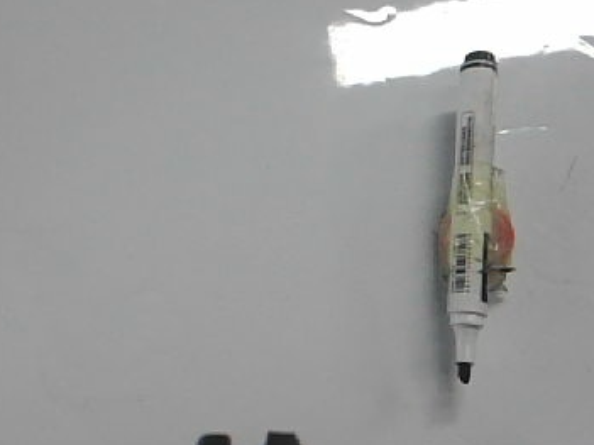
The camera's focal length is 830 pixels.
<question>To grasp the marker, what opening width is needed?</question>
<answer>16 mm</answer>
<question>Next: overall length of the marker.</question>
<answer>136 mm</answer>
